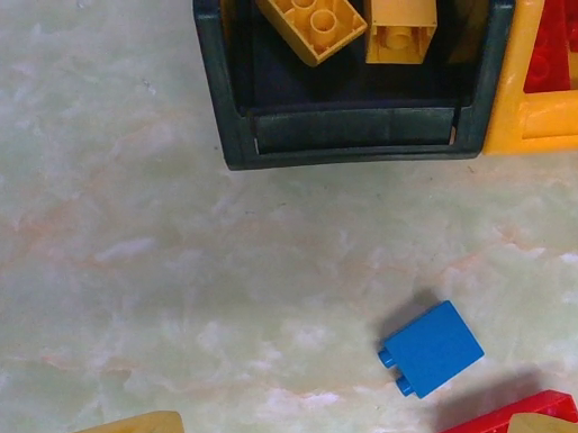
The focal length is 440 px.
Question: Q: how far are the fingertips from the blue lego located at x=432, y=348? Use centimeters. Round it. Spell it out.
Answer: twelve centimetres

Question: Along the approach direction, how far must the gripper still advance to reach the black bin located at x=351, y=129? Use centimeters. Round it. Spell it out.
Answer: fourteen centimetres

Question: Which horizontal and vertical shift centers the end effector on the black bin located at x=351, y=129? Use centimeters. Round it. Spell it out.
Answer: zero centimetres to the right; three centimetres up

